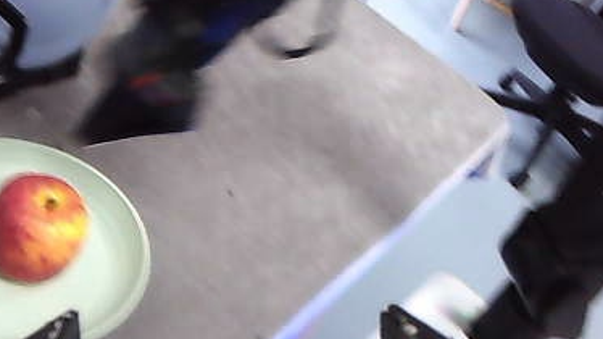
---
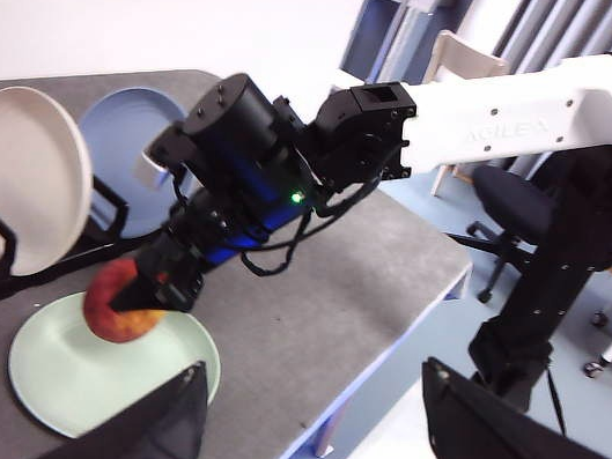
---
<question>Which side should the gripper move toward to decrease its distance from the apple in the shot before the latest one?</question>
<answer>Left.</answer>
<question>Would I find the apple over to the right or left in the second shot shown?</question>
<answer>Left.</answer>
